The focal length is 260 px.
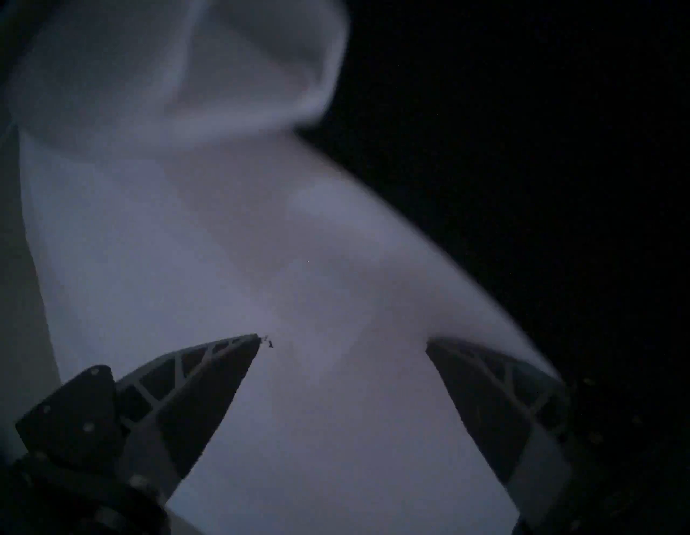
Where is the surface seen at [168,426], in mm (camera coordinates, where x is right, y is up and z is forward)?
(-48, -43, 62)

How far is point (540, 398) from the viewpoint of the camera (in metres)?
0.063

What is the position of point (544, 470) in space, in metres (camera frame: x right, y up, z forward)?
(0.047, -0.048, 0.048)

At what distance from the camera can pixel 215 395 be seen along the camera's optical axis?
0.088 m

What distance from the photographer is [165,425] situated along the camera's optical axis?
2.38 inches

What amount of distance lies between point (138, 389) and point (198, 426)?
0.026m

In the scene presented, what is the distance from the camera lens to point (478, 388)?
81 millimetres

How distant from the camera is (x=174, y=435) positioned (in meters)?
0.064

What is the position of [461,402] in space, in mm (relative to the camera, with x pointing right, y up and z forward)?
(43, -50, 92)

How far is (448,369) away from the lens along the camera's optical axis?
0.331 feet

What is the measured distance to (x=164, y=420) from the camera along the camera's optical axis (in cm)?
6.0

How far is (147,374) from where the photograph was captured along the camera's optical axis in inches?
2.65

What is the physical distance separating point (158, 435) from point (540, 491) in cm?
9.6

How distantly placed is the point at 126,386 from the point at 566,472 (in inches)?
4.28

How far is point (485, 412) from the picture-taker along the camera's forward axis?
0.077 meters
